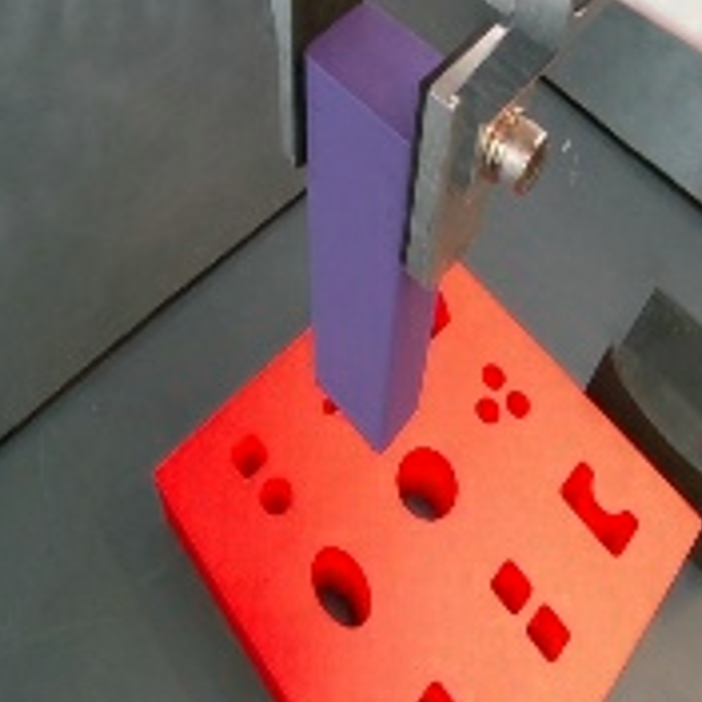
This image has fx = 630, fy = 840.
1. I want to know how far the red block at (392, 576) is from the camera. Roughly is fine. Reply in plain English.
Around 342 mm.
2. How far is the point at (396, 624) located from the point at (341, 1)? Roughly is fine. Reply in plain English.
Somewhere around 252 mm.
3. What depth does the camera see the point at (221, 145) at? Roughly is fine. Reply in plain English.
It's roughly 474 mm from the lens.
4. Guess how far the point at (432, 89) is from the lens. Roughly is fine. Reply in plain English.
118 mm, roughly.
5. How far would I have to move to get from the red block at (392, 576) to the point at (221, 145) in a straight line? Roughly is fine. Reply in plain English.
Best guess: 276 mm.
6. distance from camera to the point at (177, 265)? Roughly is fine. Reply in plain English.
About 466 mm.
